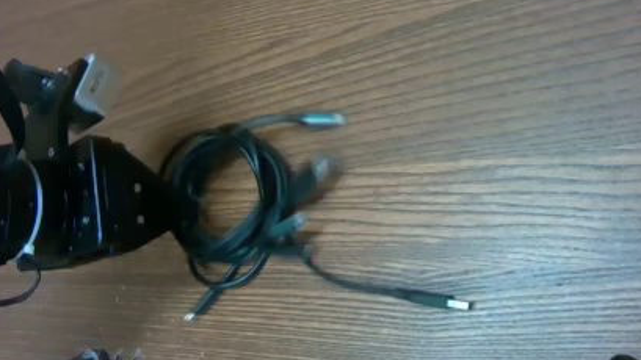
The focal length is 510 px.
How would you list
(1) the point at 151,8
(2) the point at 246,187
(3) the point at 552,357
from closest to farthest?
(3) the point at 552,357 → (2) the point at 246,187 → (1) the point at 151,8

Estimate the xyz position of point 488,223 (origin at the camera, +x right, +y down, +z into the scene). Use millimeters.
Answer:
(107, 28, 315)

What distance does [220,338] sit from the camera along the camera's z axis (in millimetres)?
378

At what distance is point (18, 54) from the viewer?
1.929 feet

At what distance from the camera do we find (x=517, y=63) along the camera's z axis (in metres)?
0.335

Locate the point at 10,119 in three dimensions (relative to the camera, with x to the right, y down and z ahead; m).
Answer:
(-0.177, -0.034, 0.309)

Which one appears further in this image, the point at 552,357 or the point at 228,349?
the point at 228,349

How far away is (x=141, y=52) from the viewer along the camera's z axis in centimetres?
50.1

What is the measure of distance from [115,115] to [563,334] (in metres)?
0.420

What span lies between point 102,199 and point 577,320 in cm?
28.3

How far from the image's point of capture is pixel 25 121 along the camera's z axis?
32.6cm

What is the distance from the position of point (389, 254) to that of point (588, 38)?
0.193m

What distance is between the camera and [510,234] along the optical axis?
30.7cm

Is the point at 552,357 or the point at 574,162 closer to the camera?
the point at 552,357

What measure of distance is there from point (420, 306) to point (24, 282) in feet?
1.217

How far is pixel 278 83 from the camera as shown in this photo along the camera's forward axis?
419 millimetres

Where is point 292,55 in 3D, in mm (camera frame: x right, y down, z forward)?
(-21, -101, 421)

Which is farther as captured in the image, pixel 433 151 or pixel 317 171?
pixel 317 171

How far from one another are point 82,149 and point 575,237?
0.974 feet

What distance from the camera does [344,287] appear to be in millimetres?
347

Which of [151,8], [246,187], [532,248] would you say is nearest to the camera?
[532,248]

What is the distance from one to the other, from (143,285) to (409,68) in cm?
27.3

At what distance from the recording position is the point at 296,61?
0.417 metres
